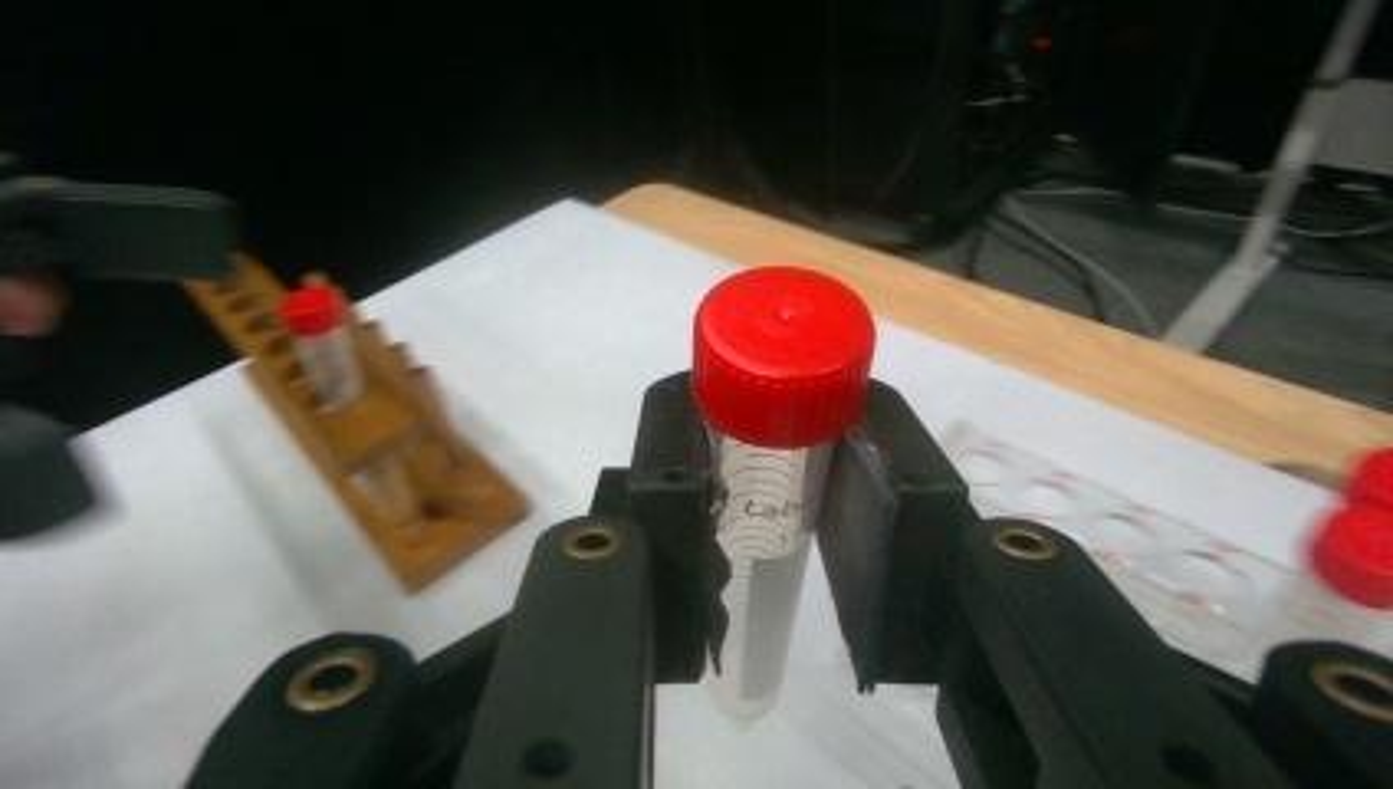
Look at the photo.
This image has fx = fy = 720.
If the column index for the red-capped test tube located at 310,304 were accidentally copied from the red cap located at 786,327, would it be too large or too small, with columns numbered left to right? Return JSON.
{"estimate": "too large"}
Which side of the image, right or left, is farther from the red-capped test tube? Return JSON.
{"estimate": "right"}
